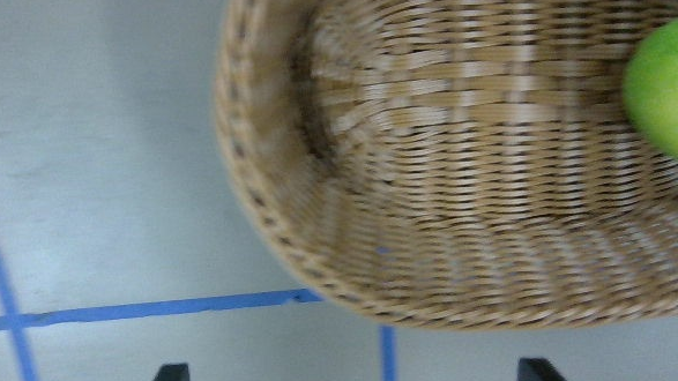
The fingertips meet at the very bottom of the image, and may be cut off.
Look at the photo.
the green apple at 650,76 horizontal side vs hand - Right
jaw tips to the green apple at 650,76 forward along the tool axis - 12.2 cm
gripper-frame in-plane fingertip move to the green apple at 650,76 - Right: 15.9 cm, up: 9.7 cm
